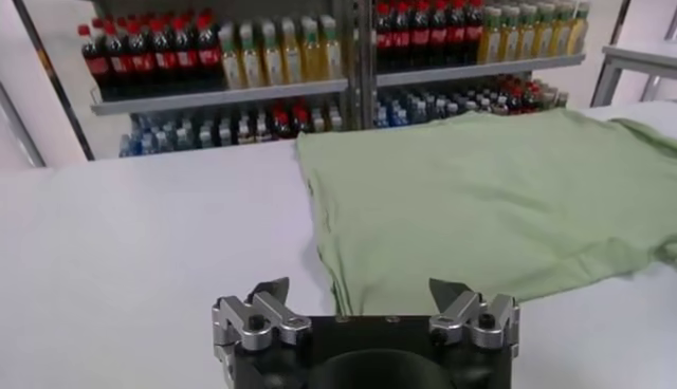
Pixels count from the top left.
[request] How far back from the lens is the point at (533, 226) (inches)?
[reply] 15.6 in
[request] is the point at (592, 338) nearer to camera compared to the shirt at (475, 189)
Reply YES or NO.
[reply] YES
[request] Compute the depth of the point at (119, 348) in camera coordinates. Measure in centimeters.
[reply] 29.2 cm
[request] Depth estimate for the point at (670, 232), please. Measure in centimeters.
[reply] 37.4 cm
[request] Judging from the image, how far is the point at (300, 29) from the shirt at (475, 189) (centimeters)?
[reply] 100.9 cm
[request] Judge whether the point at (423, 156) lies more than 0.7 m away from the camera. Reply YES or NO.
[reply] NO
